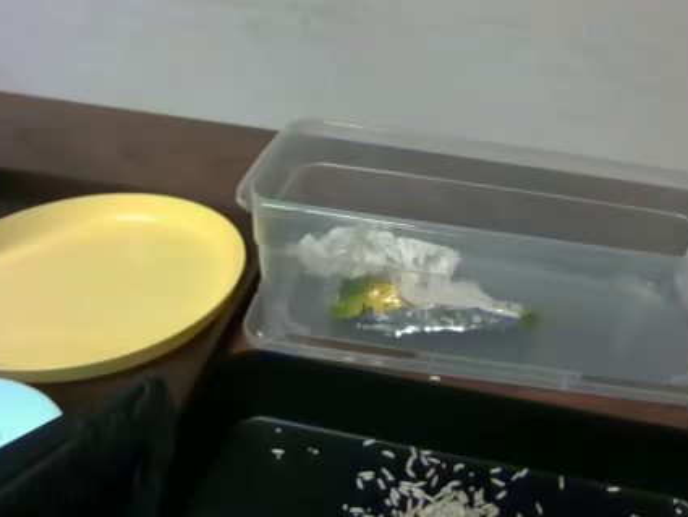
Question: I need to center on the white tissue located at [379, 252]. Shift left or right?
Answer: left

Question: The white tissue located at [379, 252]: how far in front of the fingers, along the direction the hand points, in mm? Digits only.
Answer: 198

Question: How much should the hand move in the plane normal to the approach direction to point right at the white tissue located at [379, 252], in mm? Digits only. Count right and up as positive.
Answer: -26, -70

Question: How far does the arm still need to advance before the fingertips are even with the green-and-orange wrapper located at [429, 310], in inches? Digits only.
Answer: 8.1

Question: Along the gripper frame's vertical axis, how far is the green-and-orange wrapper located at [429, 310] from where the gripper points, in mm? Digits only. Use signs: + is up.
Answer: -116

